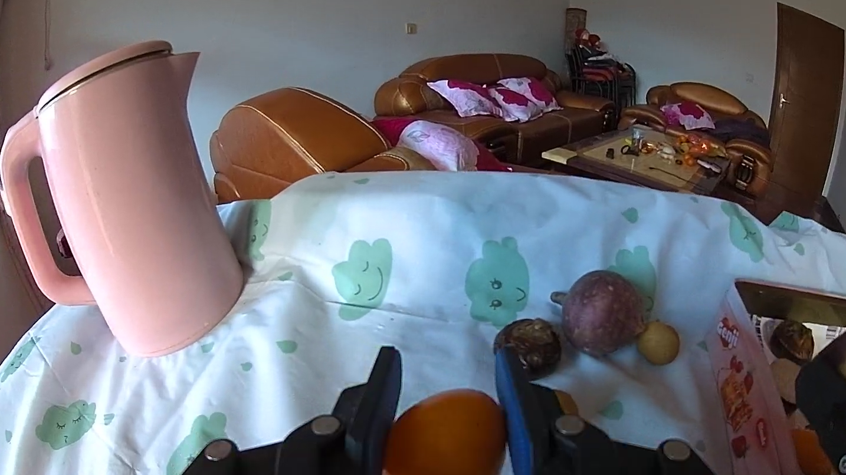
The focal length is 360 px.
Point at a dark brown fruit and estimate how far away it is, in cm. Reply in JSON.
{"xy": [529, 344], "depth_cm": 18.9}
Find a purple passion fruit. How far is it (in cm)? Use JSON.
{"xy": [603, 313], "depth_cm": 18.3}
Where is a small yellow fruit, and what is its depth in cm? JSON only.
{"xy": [659, 342], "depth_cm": 18.4}
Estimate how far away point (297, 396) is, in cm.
17.9
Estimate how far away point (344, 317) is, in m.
0.24
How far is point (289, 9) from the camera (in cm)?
168.4
